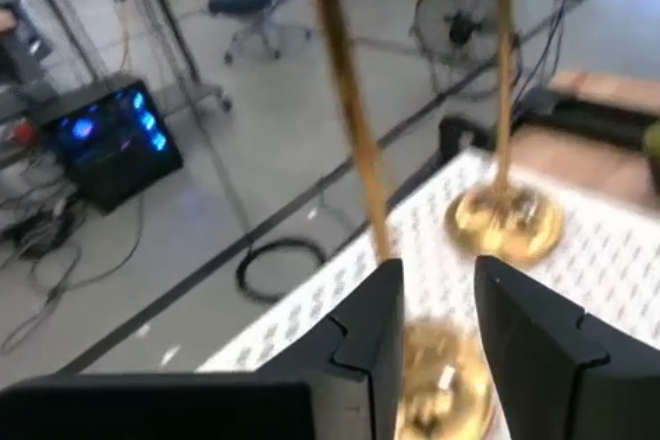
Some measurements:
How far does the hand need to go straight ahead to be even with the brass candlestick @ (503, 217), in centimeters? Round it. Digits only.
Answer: 13
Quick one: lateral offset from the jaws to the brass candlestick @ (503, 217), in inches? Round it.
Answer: 2 to the right
